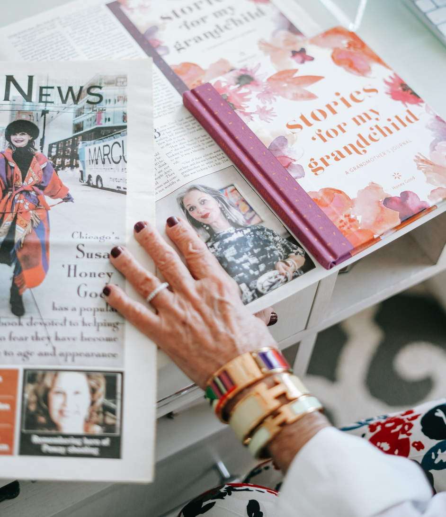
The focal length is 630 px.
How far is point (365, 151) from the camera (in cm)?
58.7
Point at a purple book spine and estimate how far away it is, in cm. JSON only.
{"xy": [268, 177], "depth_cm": 56.8}
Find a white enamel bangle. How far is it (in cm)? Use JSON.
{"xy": [263, 403], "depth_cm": 48.4}
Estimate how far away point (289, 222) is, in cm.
55.4
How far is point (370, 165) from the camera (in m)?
0.578
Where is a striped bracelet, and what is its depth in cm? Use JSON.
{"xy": [243, 376], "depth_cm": 49.3}
